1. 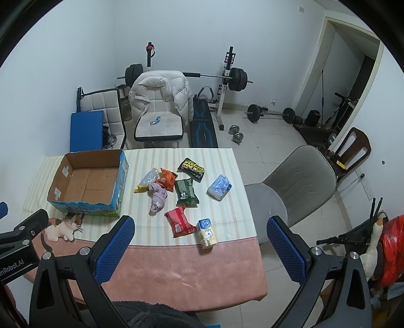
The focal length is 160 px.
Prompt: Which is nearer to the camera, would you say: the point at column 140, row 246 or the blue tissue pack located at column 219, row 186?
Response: point at column 140, row 246

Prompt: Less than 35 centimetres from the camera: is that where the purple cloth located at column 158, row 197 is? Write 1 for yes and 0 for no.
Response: 0

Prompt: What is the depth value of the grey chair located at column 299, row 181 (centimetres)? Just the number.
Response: 84.3

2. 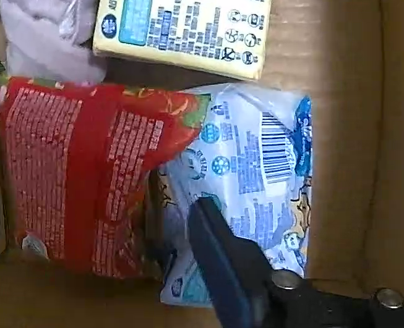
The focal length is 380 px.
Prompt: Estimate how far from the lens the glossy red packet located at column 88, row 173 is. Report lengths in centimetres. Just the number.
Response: 12.7

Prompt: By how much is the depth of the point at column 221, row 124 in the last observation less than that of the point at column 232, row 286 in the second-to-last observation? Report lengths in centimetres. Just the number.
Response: 27.9

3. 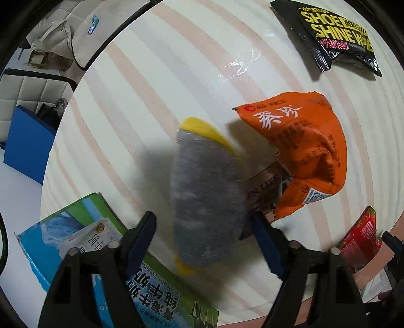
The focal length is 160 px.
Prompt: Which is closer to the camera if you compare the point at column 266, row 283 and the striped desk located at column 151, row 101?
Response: striped desk located at column 151, row 101

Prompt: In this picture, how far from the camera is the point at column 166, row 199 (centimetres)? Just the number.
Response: 12.1

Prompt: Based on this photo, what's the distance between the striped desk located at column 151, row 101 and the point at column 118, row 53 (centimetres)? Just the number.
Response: 7.0

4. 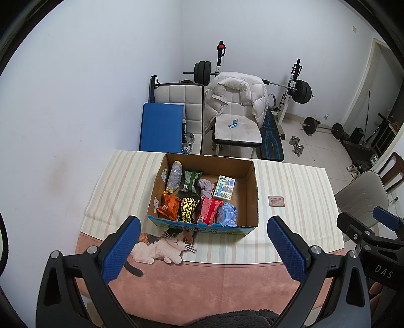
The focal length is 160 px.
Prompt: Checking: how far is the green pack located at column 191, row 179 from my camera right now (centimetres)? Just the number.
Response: 56.5

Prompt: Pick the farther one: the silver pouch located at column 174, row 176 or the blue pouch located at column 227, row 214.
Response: silver pouch

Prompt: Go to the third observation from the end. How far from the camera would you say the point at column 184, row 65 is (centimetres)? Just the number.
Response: 12.5

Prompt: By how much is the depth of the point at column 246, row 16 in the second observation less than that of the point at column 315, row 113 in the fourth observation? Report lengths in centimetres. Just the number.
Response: 190.7

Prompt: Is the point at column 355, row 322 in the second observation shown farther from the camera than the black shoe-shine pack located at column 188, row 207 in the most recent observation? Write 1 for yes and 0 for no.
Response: 0

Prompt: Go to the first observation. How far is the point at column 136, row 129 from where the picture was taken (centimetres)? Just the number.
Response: 129.1

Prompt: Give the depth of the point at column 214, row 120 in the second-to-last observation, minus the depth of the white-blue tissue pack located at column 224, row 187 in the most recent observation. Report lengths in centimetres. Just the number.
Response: -44.8

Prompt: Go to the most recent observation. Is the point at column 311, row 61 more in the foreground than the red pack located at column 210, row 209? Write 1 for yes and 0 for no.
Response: 0

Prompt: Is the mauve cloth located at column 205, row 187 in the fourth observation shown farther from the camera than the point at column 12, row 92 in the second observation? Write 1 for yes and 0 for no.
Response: 1

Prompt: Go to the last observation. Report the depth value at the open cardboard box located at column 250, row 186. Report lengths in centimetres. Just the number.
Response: 54.8

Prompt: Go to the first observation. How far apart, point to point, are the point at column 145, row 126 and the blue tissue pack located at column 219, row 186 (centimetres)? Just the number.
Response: 100.4

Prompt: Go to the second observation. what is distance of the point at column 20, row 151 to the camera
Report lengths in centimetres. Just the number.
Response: 12.9

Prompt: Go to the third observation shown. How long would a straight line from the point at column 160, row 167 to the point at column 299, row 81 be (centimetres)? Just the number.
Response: 12.5

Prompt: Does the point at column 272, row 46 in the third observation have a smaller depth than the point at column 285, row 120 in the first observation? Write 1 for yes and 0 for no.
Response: 1

